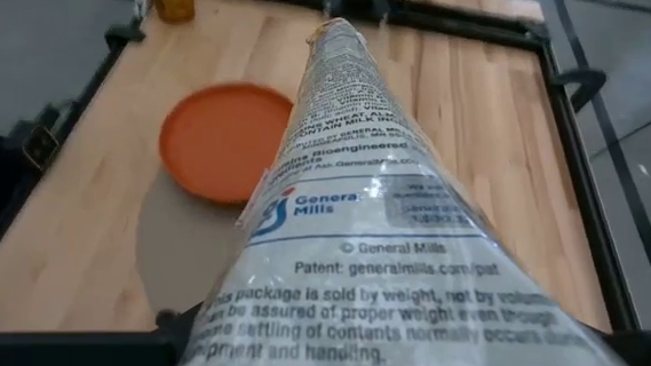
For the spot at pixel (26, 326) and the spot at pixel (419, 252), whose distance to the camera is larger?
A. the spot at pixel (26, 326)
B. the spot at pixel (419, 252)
A
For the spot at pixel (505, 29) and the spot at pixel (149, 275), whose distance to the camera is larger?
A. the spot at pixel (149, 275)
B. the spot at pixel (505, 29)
B
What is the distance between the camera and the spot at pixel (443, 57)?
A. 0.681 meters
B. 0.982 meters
A
